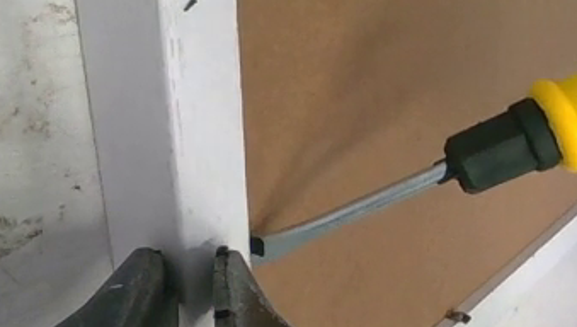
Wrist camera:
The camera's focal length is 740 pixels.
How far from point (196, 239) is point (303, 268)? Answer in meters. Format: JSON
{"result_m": 0.059}
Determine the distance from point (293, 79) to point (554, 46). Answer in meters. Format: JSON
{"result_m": 0.140}
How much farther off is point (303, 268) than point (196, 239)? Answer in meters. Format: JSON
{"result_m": 0.054}
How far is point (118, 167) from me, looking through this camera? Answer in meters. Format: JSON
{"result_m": 0.145}
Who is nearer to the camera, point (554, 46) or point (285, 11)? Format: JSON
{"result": "point (285, 11)"}
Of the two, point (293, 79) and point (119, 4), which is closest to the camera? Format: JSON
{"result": "point (119, 4)"}
